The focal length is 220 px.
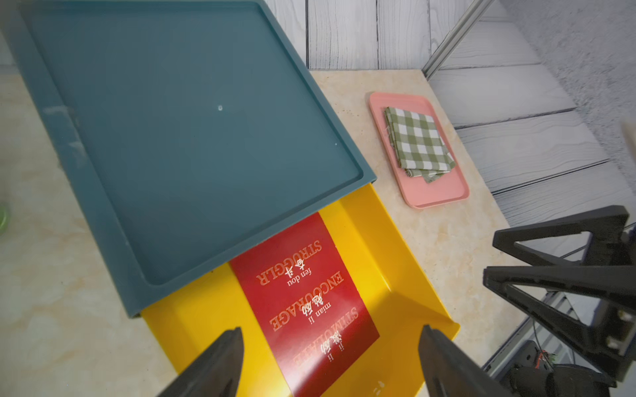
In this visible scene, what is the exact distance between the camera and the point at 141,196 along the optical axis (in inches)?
5.20

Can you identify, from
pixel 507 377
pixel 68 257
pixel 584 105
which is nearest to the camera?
pixel 68 257

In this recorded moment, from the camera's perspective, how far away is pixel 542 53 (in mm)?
520

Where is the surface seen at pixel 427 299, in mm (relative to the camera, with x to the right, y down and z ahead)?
(103, 85, 222)

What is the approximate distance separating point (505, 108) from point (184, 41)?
0.744 metres

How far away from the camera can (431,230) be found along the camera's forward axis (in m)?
0.502

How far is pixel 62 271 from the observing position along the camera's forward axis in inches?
10.50

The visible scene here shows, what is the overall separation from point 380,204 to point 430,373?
0.462 ft

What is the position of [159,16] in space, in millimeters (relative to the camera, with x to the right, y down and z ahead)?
(-132, -144, 177)

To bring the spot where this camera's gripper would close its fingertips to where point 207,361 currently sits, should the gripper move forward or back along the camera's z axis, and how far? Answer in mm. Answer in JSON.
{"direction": "back", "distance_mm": 25}

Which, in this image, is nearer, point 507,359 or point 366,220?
point 366,220

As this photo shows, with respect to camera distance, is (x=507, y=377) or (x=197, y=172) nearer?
(x=197, y=172)

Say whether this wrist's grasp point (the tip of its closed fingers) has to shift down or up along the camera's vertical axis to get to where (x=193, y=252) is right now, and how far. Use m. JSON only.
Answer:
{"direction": "up", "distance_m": 0.026}

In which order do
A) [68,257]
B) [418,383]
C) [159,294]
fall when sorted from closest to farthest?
[159,294]
[418,383]
[68,257]

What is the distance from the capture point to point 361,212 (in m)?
0.235

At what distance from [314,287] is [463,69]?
76.1 centimetres

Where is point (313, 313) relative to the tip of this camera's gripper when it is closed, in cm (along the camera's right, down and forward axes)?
(-1.1, 4.4, 11.7)

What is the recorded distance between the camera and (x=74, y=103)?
0.135 m

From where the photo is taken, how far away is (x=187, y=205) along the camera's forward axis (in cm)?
14.0

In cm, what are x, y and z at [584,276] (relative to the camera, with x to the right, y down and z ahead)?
(14.8, 3.6, 12.6)

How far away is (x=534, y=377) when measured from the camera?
0.407m

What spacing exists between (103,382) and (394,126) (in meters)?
0.638

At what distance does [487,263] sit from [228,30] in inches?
25.23

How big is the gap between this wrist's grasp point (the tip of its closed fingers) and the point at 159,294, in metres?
0.091

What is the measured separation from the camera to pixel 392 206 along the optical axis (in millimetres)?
484

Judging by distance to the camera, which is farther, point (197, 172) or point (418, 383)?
point (418, 383)

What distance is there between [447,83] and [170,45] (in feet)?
2.554
